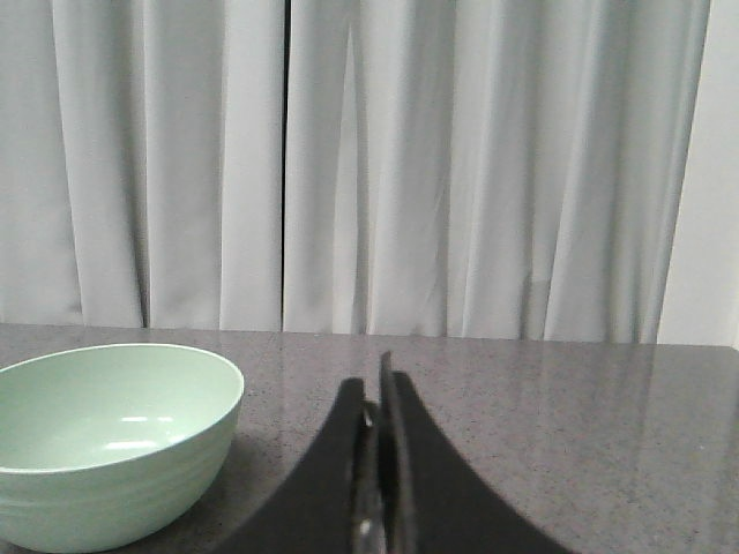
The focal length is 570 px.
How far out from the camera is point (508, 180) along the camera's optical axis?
78.5 cm

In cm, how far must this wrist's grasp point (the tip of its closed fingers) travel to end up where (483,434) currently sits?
48.2

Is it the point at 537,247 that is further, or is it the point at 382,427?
the point at 537,247

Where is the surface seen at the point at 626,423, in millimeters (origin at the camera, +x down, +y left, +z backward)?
(167, -273, -602)

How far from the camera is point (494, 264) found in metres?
0.815

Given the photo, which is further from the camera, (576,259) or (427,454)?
(576,259)

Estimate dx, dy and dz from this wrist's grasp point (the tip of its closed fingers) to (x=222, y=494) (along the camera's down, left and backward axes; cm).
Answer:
(15.2, 11.8, -34.1)

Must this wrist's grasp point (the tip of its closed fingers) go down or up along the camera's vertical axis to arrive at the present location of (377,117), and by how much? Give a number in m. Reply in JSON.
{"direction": "up", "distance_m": 0.231}

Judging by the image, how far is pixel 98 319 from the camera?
830 millimetres

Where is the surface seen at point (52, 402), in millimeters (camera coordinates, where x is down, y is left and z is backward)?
(113, 255, -466)

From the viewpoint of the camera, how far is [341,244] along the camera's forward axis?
81.3 cm

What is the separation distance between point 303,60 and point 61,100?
321mm

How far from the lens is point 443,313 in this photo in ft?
2.756

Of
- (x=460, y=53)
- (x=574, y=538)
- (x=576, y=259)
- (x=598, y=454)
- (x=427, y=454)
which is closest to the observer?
(x=427, y=454)

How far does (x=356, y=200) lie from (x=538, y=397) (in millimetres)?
350

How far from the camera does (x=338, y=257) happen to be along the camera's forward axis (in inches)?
32.24

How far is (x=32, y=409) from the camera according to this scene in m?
0.453

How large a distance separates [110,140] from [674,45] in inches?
29.90

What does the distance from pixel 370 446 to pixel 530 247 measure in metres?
0.768

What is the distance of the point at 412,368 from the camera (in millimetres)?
722

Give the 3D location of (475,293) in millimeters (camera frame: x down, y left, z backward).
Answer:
(44, -159, -826)

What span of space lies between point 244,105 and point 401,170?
22.7cm

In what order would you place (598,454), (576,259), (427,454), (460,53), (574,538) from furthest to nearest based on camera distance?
(576,259)
(460,53)
(598,454)
(574,538)
(427,454)

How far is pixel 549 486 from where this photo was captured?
484mm

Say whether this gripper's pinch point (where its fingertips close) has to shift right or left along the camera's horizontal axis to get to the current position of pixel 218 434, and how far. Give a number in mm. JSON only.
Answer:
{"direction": "left", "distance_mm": 100}

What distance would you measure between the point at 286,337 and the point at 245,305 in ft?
0.259
